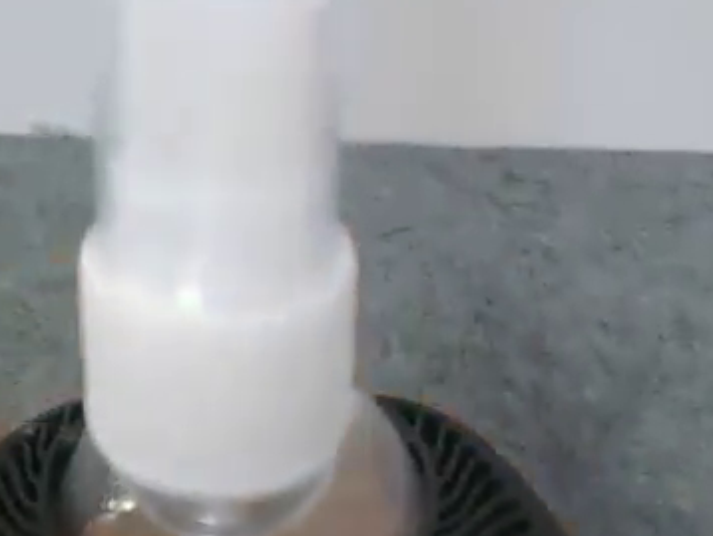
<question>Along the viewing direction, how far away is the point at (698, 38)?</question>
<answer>Approx. 377 millimetres.</answer>
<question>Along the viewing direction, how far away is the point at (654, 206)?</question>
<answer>Approx. 373 millimetres.</answer>
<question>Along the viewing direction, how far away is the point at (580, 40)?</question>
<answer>Approx. 372 millimetres.</answer>
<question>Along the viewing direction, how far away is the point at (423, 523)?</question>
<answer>Approx. 100 millimetres.</answer>
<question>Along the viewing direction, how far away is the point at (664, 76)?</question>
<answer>Approx. 389 millimetres.</answer>
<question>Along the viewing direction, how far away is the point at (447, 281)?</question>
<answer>Approx. 342 millimetres.</answer>
